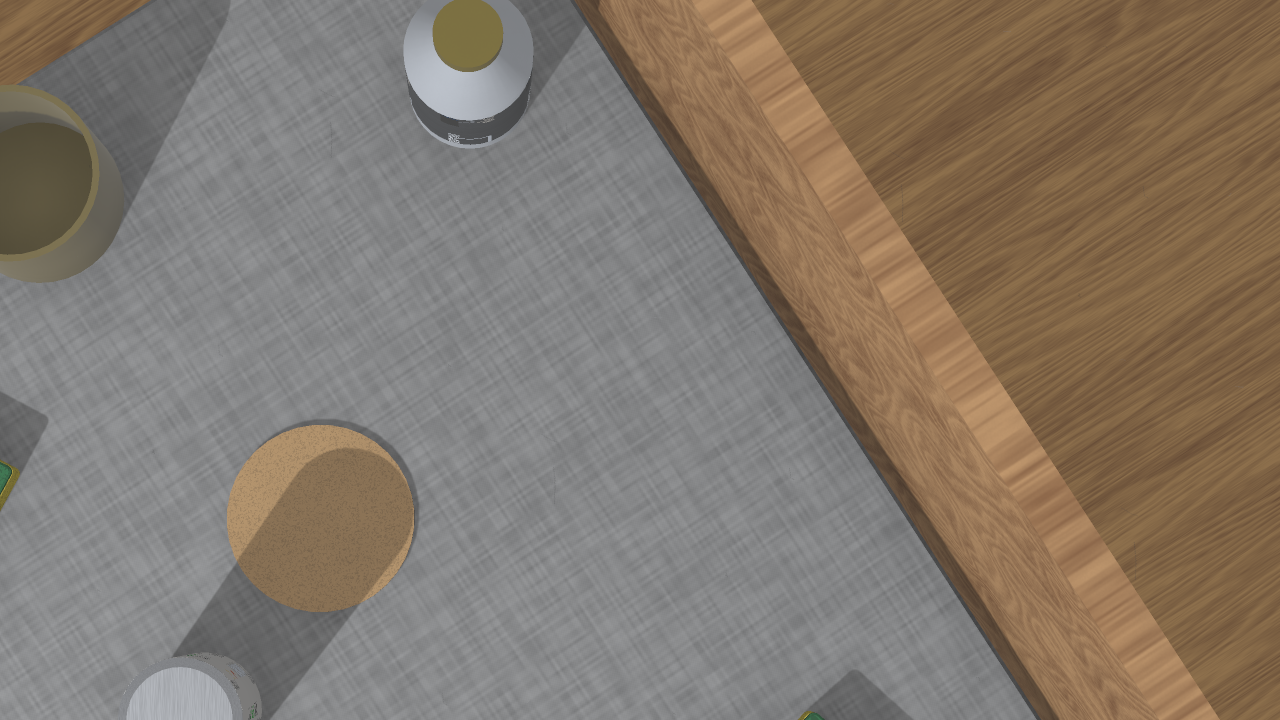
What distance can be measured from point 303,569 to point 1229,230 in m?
0.935

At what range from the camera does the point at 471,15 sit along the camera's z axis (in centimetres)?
148.0

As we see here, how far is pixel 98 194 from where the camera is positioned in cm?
153.3

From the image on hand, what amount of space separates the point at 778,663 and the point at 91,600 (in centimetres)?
32.0

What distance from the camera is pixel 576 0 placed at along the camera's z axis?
5.626ft

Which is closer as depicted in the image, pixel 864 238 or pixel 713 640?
pixel 864 238

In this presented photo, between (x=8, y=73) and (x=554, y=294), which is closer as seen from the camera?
(x=554, y=294)

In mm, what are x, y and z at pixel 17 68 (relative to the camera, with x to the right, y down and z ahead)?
(-414, -194, 2323)

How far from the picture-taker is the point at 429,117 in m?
1.579

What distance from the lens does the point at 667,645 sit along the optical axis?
162.9 cm

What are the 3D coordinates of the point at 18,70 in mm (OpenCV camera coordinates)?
(-413, -192, 2323)

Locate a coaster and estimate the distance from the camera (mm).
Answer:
[320, 518], 1622 mm

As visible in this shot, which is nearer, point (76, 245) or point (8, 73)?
point (76, 245)

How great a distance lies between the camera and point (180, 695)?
1485mm

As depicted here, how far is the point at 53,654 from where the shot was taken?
161.7 cm

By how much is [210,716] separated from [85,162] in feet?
0.960

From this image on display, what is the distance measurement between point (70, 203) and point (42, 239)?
2.1cm

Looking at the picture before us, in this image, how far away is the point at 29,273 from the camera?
1.581 meters
